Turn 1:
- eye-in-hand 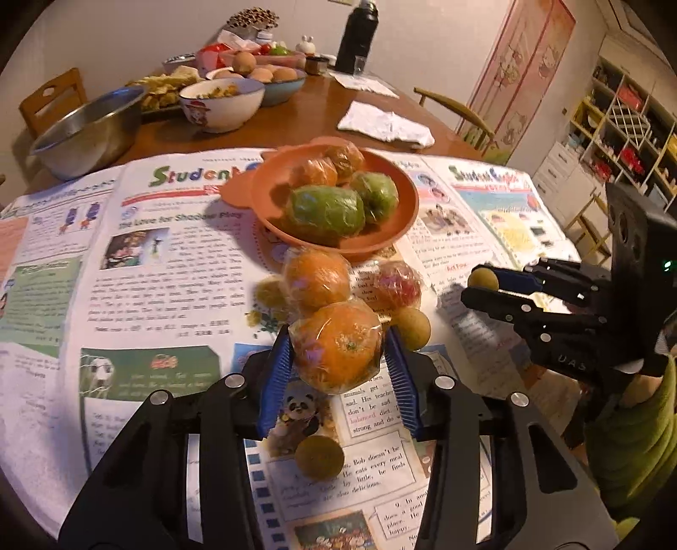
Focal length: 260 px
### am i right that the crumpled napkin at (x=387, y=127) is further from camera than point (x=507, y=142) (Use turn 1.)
No.

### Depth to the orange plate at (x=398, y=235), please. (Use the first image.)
The orange plate at (x=398, y=235) has a depth from the camera of 18.4 cm.

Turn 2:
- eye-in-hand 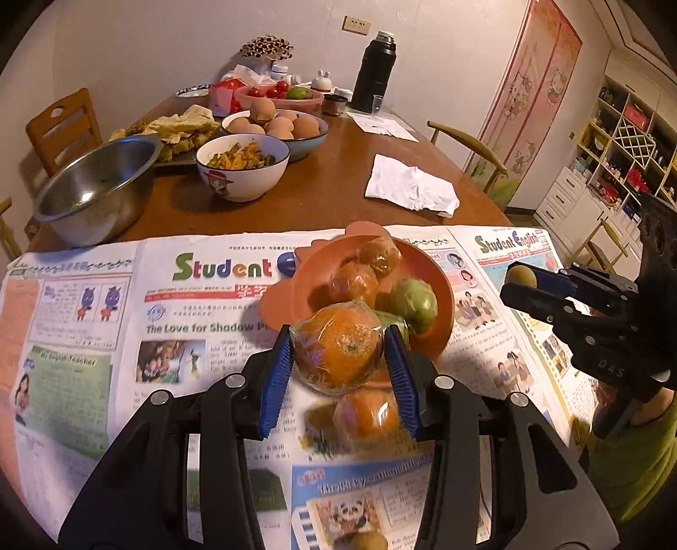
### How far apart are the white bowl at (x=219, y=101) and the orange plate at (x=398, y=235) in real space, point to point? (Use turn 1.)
The Euclidean distance from the white bowl at (x=219, y=101) to the orange plate at (x=398, y=235) measures 24.6 cm.

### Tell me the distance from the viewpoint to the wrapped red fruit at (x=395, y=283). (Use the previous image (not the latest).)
The photo places the wrapped red fruit at (x=395, y=283) at a depth of 16.2 cm.

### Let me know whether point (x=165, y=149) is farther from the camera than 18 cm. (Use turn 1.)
Yes.

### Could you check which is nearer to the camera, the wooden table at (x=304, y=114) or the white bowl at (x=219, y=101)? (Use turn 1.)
Weighing the wooden table at (x=304, y=114) against the white bowl at (x=219, y=101) for camera distance, the nearer is the white bowl.

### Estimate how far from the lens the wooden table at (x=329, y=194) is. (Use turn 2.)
The wooden table at (x=329, y=194) has a depth from the camera of 34.5 cm.

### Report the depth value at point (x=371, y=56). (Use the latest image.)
Point (x=371, y=56) has a depth from the camera of 59.4 cm.

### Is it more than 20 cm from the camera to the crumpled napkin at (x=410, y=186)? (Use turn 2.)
Yes.

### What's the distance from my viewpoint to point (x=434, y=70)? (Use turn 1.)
Point (x=434, y=70) lies at roughly 106.5 cm from the camera.

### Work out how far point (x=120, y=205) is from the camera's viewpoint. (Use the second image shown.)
The photo places point (x=120, y=205) at a depth of 19.0 cm.

